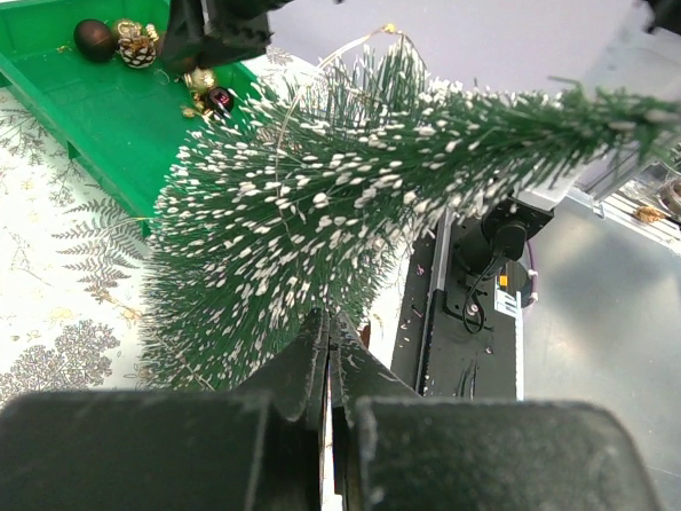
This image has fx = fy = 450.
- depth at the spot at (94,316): 40.5 cm
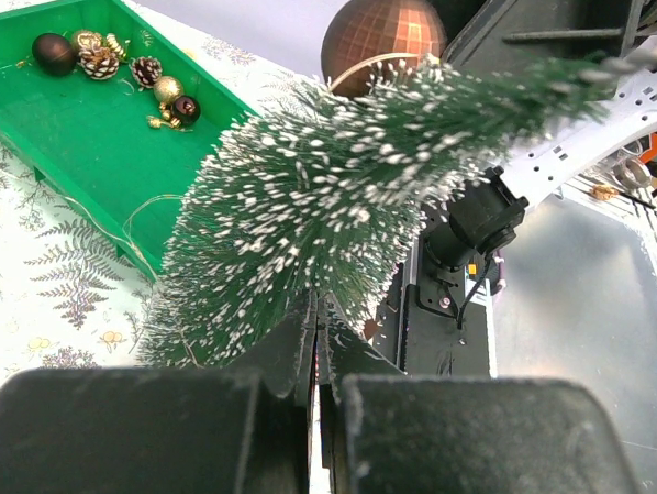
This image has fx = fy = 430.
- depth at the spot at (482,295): 60.8 cm
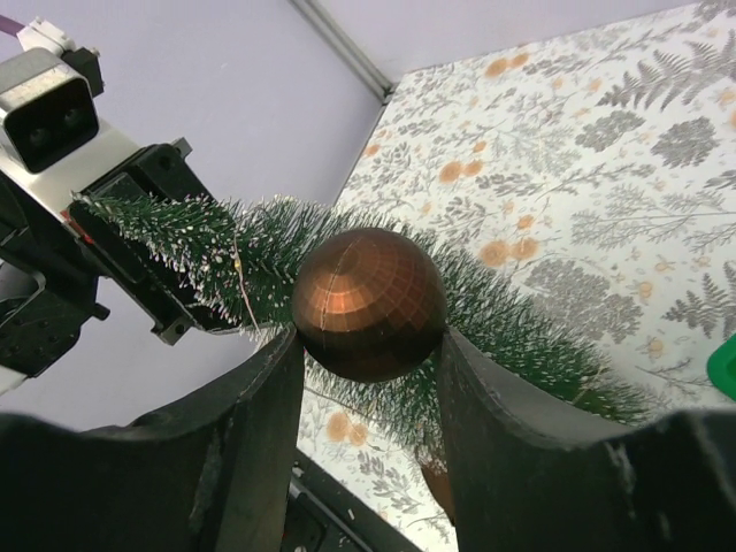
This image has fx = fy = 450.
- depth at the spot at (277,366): 10.7 cm
